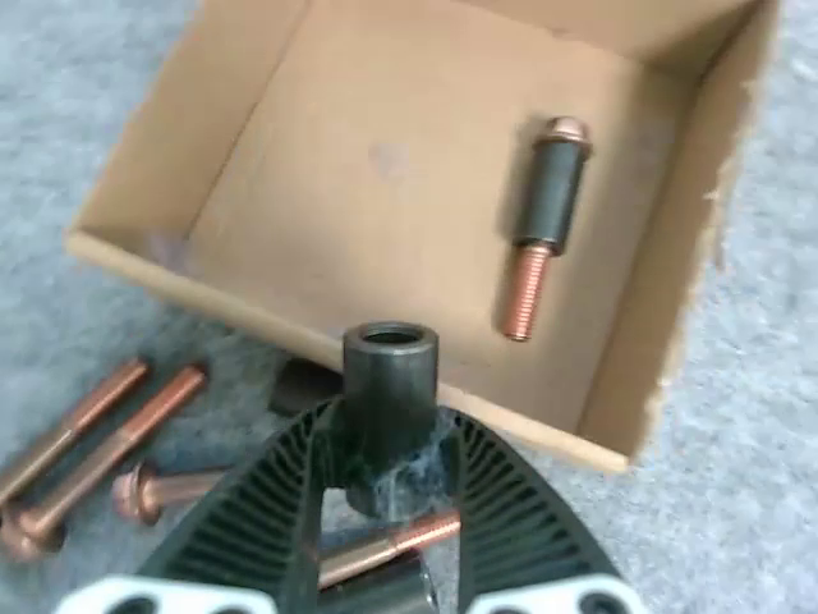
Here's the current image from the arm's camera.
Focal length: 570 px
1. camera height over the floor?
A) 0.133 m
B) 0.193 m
B) 0.193 m
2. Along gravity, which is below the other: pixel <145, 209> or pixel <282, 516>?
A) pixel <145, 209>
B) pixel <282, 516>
A) pixel <145, 209>
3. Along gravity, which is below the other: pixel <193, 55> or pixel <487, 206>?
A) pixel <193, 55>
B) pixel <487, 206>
B) pixel <487, 206>
